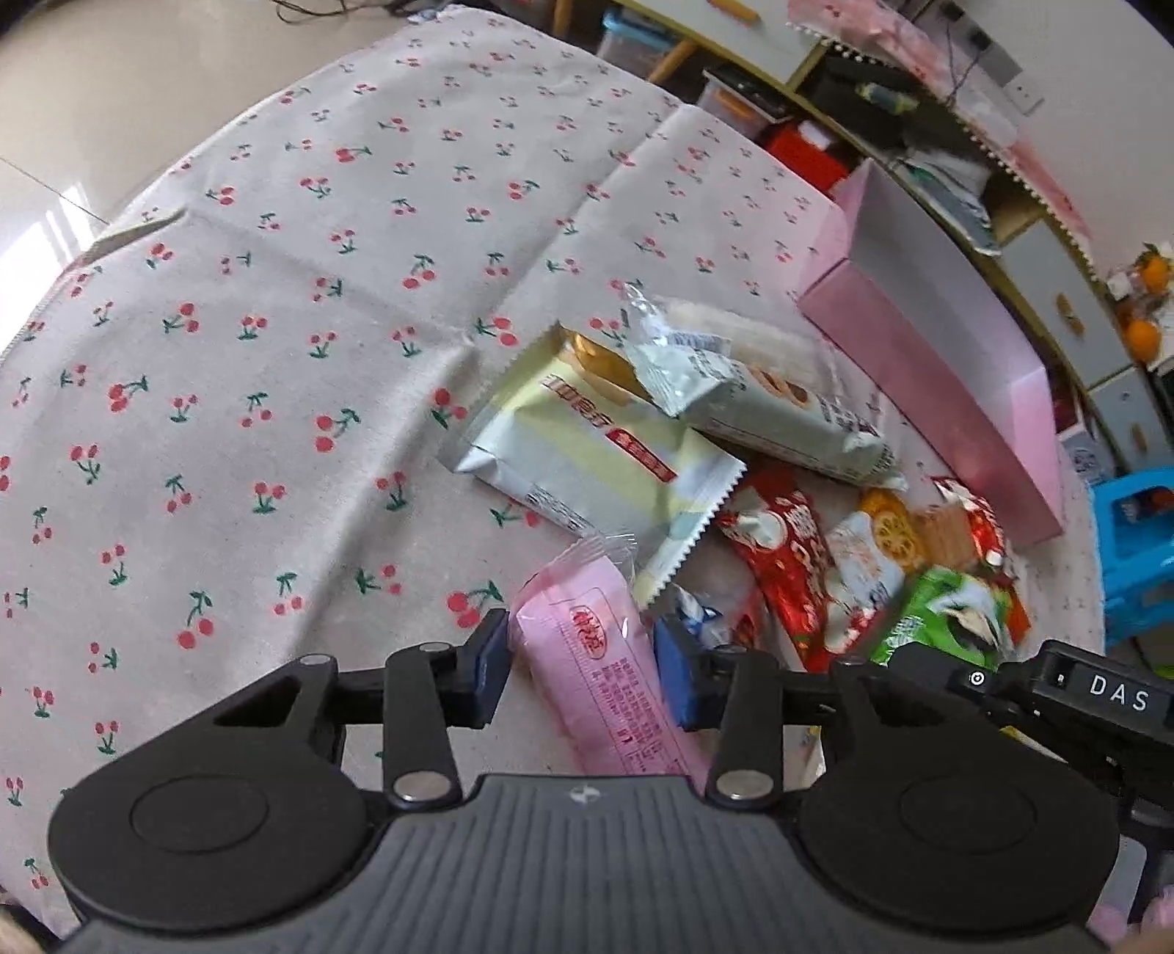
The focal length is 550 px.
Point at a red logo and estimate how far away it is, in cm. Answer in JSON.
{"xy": [588, 627], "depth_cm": 14.2}
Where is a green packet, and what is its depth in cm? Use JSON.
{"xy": [952, 610], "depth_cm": 18.7}
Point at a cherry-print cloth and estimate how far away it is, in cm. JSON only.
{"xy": [230, 402], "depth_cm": 16.0}
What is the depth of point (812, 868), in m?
0.045
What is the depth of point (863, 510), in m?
0.232
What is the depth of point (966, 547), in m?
0.250
